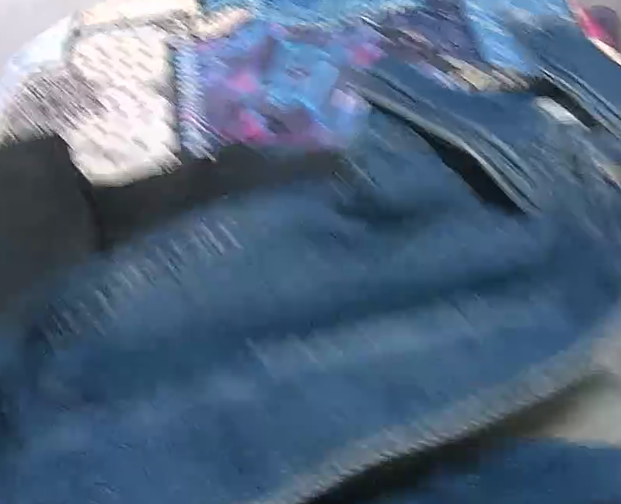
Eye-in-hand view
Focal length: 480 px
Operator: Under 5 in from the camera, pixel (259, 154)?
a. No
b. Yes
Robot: a. No
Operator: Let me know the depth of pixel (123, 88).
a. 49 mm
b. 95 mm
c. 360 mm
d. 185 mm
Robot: c. 360 mm
